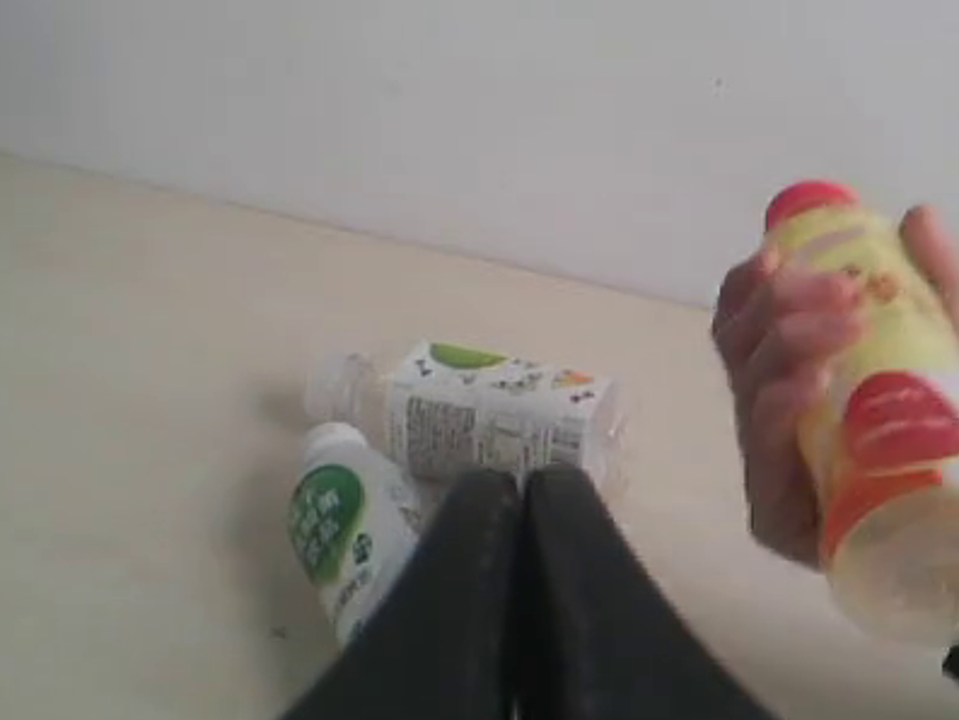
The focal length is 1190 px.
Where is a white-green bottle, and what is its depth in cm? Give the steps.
Position in the image: (353, 523)
Opposite edges: (296, 553), (415, 493)
Size in pixels = sqrt((415 - 296)^2 + (553 - 493)^2) = 133 px
Physical size ≈ 6.0 cm
Depth = focal length * physical size / size in pixels = 1190 * 6.0 / 133 = 53.7 cm
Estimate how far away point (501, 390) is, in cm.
63.1
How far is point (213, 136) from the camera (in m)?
0.992
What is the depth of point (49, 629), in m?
0.555
